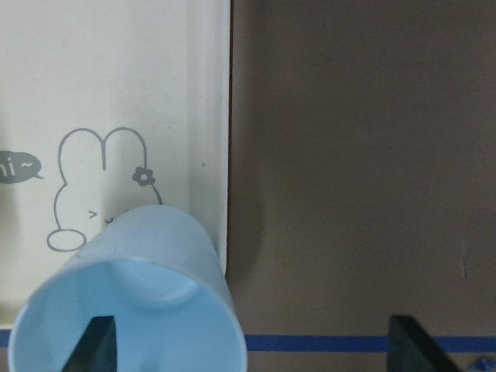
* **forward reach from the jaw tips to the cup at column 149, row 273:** 6.9 cm.
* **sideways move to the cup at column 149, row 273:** 5.0 cm to the left.
